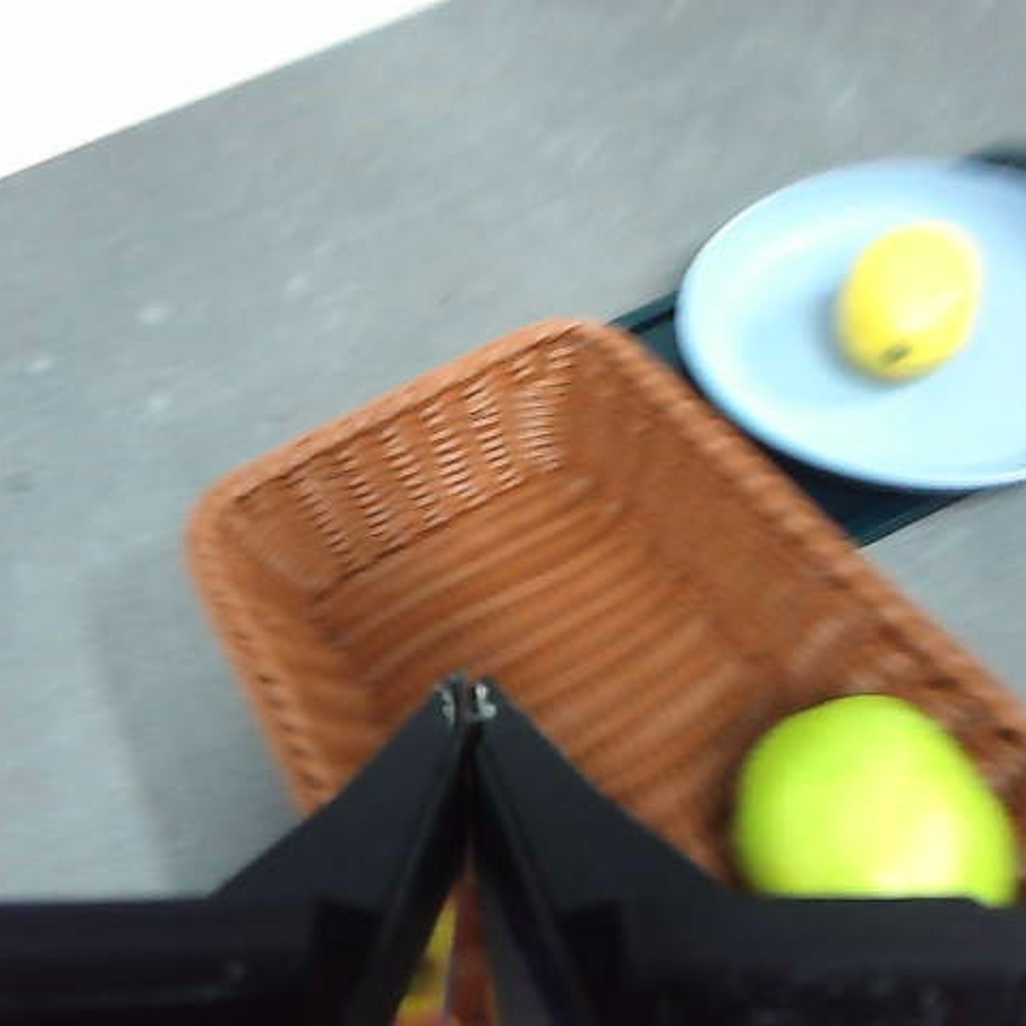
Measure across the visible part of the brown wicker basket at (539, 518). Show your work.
Physical size ≈ 27.9 cm
Edges: (195, 514), (985, 672)
Size in the image = sqrt((985 - 195)^2 + (672 - 514)^2) = 806 px
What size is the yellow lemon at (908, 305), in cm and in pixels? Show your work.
Physical size ≈ 7.3 cm
Edges: (874, 375), (949, 224)
Size in the image = sqrt((949 - 874)^2 + (375 - 224)^2) = 169 px
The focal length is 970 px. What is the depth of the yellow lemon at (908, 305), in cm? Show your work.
Depth = focal length * physical size / size in the image = 970 * 7.3 / 169 = 41.9 cm
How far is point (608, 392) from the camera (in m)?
0.400
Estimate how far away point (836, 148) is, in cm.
56.0
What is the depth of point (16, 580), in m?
0.451
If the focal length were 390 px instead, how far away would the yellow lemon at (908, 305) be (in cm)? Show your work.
Depth = focal length * physical size / size in the image = 390 * 7.3 / 169 = 16.8 cm
